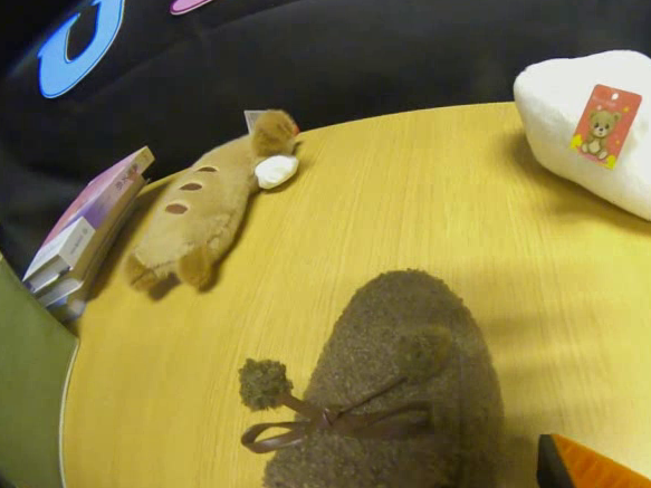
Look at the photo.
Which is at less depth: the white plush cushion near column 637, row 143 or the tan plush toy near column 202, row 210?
The white plush cushion.

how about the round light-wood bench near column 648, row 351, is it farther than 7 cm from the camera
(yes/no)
Yes.

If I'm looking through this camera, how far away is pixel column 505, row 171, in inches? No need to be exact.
12 in.

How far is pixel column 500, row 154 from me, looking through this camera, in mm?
335 mm.

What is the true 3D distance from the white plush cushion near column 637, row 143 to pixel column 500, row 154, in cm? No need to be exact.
19 cm.

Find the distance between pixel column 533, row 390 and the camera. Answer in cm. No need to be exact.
15 cm.

